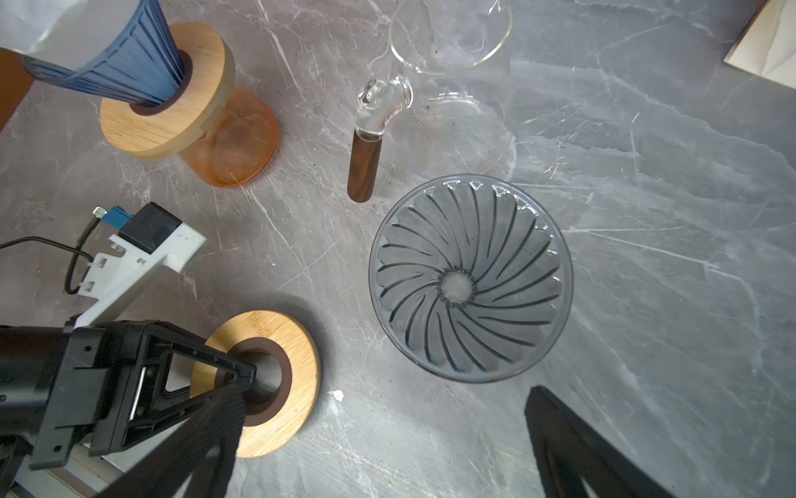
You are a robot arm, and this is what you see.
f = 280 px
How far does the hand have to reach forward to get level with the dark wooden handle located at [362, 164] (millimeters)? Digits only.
146
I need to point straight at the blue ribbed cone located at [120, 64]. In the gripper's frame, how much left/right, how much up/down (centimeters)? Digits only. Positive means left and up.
+16.5, +10.1
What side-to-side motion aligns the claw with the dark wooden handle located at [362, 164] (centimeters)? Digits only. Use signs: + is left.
+1.7
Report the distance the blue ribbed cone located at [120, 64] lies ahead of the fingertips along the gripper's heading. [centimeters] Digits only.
14.3
